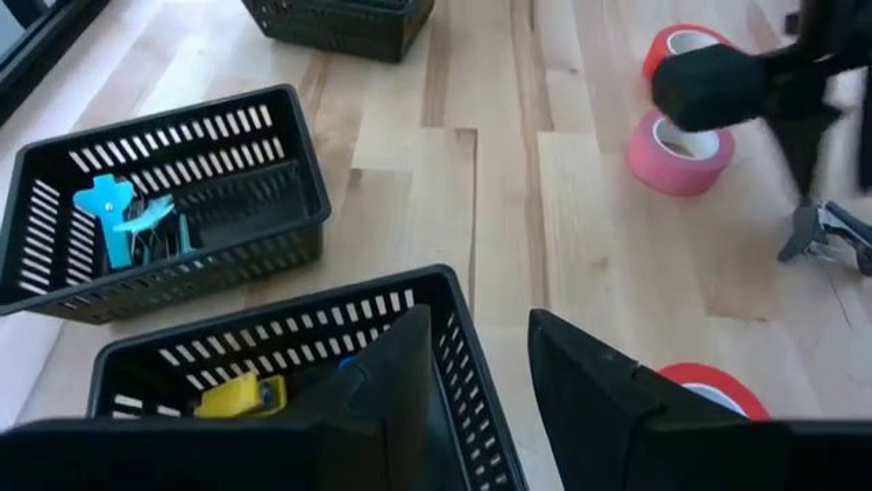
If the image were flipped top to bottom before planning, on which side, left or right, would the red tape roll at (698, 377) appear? Right.
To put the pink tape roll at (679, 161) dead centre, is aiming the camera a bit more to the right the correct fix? Yes.
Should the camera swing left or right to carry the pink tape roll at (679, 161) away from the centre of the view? Left.
